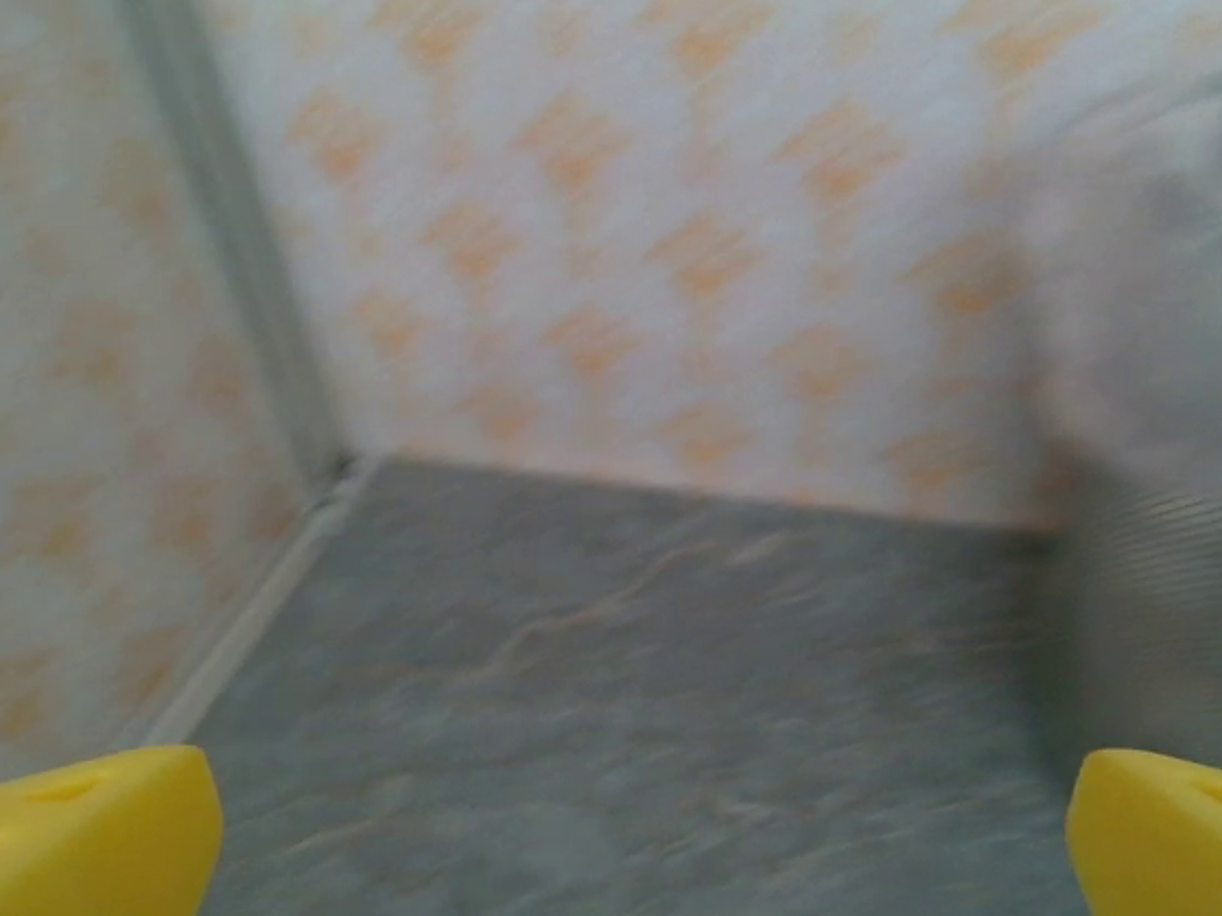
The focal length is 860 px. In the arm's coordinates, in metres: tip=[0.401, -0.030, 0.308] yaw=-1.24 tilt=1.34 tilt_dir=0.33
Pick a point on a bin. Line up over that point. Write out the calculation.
Bin: pixel (1212, 451)
Where the gripper would land: below the picture
Error right in the picture ≈ 0.161 m
Error up in the picture ≈ 0.143 m
Picture right, in the arm's axes = (cos(yaw), sin(yaw)) = (cos(-1.24), sin(-1.24)) = (0.325, -0.946)
Picture up, in the arm's axes = (-sin(yaw), cos(yaw)) = (0.946, 0.325)
Move = error right × picture right + error up × picture up = 0.161 × (0.325, -0.946) + 0.143 × (0.946, 0.325) = (0.188, -0.106) m
Goal = tip + move = (0.401, -0.030) + (0.188, -0.106) = (0.589, -0.136) m
Distance to move = √(0.188² + (-0.106)²) = 0.216 m
Lined up to begin with (within 0.02 m)? 0.216 ≥ 0.02, so no
